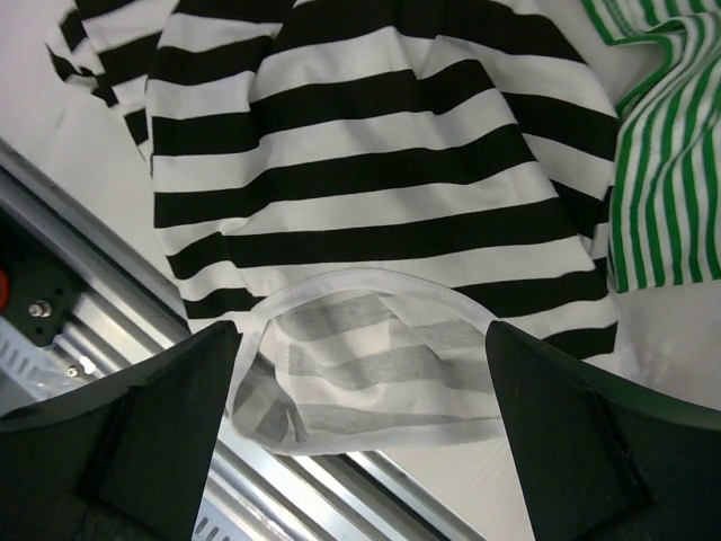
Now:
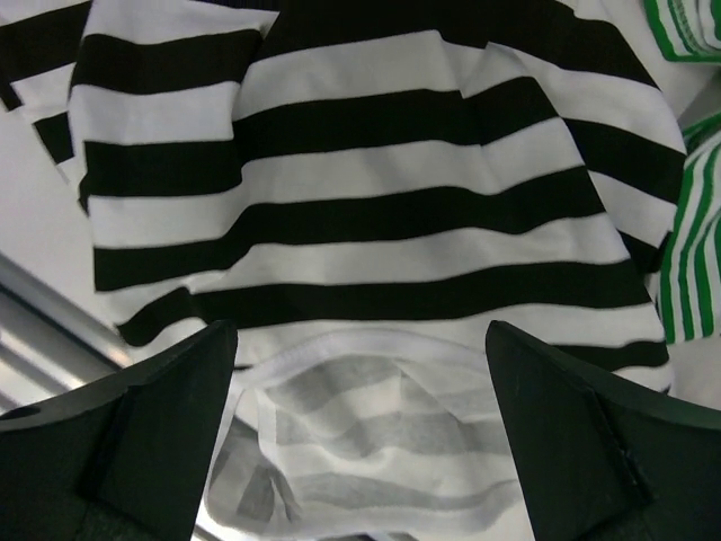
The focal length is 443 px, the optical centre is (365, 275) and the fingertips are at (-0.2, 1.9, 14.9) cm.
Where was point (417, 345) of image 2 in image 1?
[396, 281]
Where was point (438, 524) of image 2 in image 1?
[412, 437]
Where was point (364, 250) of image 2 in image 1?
[351, 201]
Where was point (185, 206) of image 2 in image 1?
[218, 162]
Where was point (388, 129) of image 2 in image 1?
[363, 104]
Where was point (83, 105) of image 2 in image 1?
[153, 93]
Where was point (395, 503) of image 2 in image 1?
[383, 427]
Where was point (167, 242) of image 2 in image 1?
[205, 189]
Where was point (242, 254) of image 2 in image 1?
[261, 207]
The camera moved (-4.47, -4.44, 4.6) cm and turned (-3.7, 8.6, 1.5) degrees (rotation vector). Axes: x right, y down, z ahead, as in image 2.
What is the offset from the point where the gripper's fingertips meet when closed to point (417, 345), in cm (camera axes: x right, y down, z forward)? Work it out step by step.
Match in image 1: (396, 281)
Lens distortion: small
Corrected for the turn = (396, 281) rotated by (3.7, -8.6, -1.5) degrees = (329, 252)
Parallax in y = 252 - 345 = -93 px
Pixels from centre = 252 - 275 = -23 px
Depth = (focal length × move down - pixels from centre × move ahead) / parallax = (443 × (-4.44) - (-23) × 4.6) / (-93) = (-1966.92 - (-105.8)) / (-93) = -1861.12 / (-93) = 20.0 cm
Right of the camera = (x - centre x) × depth / focal length = (417 - 365) × 20.0 / 443 = 2.3 cm
Down from the camera = (y - centre y) × depth / focal length = (345 - 275) × 20.0 / 443 = 3.2 cm
Offset = (right, down, depth) - fingertips = (2.3, 3.2, 20.0) - (-0.2, 1.9, 14.9) = (2.5, 1.3, 5.1) cm
Would closing now pinch that exact spot? no
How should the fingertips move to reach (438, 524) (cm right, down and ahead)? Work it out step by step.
Match in image 1: (412, 437)
Lens distortion: small
Corrected for the turn = (412, 437) rotated by (3.7, -8.6, -1.5) degrees = (349, 404)
Parallax in y = 404 - 524 = -120 px
Pixels from centre = 404 - 275 = 129 px
Depth = (focal length × move down - pixels from centre × move ahead) / parallax = (443 × (-4.44) - 129 × 4.6) / (-120) = (-1966.92 - 593.4) / (-120) = -2560.32 / (-120) = 21.3 cm
Right of the camera ≈ 3.6 cm
Down from the camera ≈ 12.1 cm
Offset = (right, down, depth) - fingertips = (3.6, 12.1, 21.3) - (-0.2, 1.9, 14.9) = (3.8, 10.2, 6.4) cm
Would closing now pinch that exact spot? no
